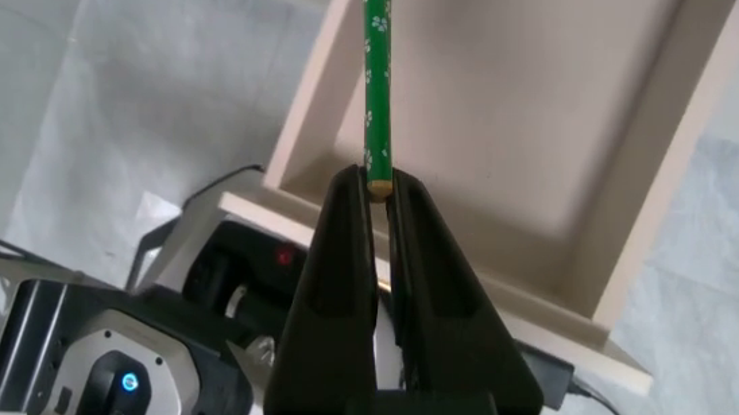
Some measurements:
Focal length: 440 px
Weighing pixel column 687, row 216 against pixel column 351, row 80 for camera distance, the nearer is pixel column 351, row 80.
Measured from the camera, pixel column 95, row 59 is 107 centimeters away.
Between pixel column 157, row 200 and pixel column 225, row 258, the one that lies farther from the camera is pixel column 157, row 200.
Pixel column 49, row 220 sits 112 centimeters from the camera.
